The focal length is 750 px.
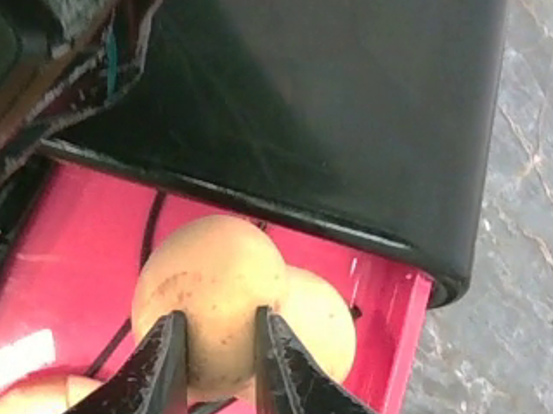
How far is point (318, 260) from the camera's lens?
235 mm

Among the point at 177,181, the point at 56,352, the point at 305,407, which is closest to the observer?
the point at 305,407

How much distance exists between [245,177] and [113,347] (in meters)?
0.074

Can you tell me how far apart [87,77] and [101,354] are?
104 millimetres

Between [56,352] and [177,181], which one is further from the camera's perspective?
[56,352]

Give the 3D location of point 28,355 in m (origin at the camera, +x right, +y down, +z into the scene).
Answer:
(-0.073, 0.044, 0.215)

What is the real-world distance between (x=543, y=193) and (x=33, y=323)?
312 millimetres

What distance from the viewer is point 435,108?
0.203 meters

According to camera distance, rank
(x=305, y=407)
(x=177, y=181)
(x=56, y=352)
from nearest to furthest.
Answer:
(x=305, y=407) → (x=177, y=181) → (x=56, y=352)

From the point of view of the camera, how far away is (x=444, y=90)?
205mm

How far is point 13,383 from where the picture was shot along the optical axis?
8.40 inches

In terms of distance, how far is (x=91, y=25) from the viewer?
0.085 metres

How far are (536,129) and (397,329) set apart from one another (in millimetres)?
268

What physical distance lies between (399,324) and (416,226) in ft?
0.109

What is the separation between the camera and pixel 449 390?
0.383 m

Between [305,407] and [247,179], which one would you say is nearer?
[305,407]

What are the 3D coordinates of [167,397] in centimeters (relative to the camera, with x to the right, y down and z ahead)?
(-1.5, 2.6, 10.0)

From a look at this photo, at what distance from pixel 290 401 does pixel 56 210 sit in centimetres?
13.8

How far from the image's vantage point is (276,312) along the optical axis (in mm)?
152

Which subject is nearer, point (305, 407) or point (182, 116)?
point (305, 407)

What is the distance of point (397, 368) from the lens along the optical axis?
0.210 metres

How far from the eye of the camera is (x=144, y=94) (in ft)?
0.591

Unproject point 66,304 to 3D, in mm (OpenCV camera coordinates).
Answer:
(-62, 29, 218)
